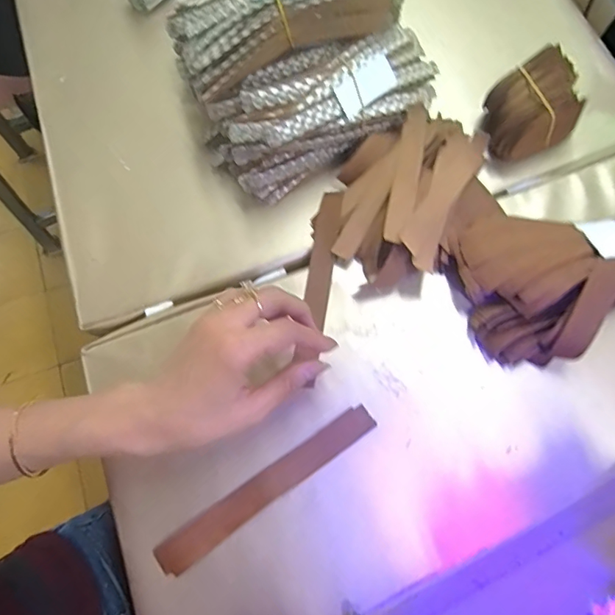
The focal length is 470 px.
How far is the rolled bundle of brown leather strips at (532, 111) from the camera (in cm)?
39.3
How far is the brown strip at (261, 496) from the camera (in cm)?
33.3
